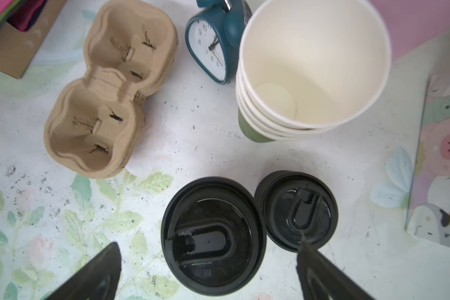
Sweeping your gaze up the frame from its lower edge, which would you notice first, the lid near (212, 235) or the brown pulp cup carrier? the lid
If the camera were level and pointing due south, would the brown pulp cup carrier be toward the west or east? east
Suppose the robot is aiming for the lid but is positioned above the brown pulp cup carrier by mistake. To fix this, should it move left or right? right
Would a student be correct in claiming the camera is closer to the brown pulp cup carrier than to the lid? no
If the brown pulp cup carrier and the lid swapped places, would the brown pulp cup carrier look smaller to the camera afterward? no
